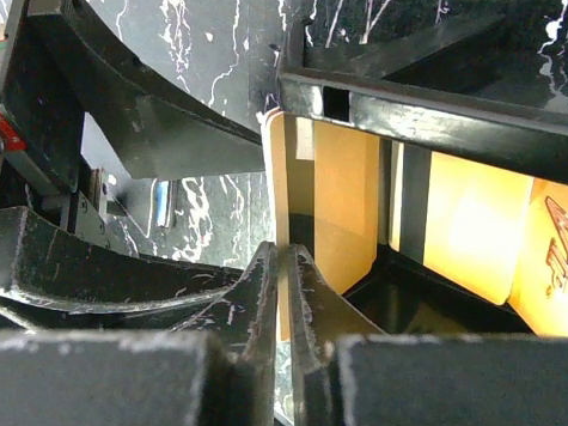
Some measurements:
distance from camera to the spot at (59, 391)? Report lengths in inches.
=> ~1.3in.
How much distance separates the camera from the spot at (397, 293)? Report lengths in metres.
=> ~0.176m.
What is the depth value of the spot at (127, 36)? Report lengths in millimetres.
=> ~285mm.
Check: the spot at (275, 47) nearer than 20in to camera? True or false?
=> True.
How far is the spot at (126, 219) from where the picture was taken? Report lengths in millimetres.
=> ~423mm.
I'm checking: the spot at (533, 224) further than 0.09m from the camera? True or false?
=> True.
